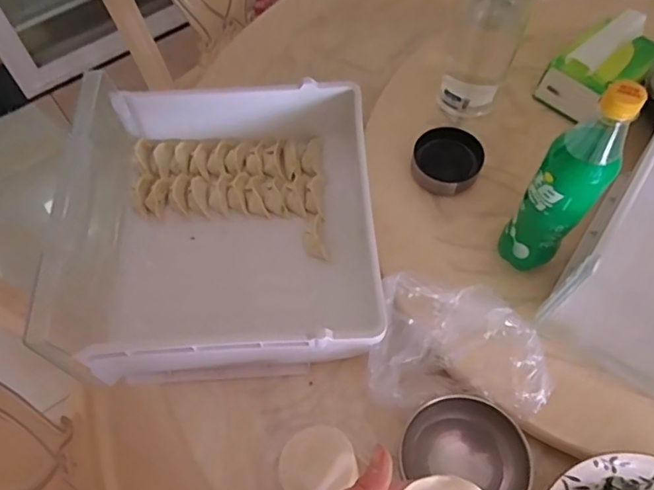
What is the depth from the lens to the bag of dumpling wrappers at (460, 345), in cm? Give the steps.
Opposite edges: (369, 353), (544, 352)
Real span across the view ≈ 18.5 cm
Span in the image = √((544 − 369)² + (353 − 352)²) = 175 px
Focal length ≈ 510 px
Distance from the camera = focal length × real span / span in the image = 510 × 18.5 / 175 = 53.9 cm
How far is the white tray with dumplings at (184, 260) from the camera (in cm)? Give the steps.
Opposite edges: (28, 313), (387, 313)
Real span across the view ≈ 44.7 cm
Span in the image = 387 − 28 = 359 px
Distance from the camera = focal length × real span / span in the image = 510 × 44.7 / 359 = 63.5 cm
